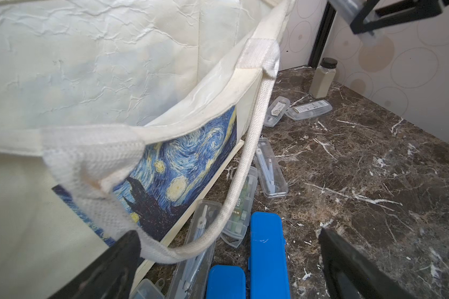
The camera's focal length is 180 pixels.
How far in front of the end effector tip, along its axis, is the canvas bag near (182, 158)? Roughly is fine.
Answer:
The canvas bag near (182, 158) is 5 in ahead.
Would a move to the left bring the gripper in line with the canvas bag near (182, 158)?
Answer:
Yes
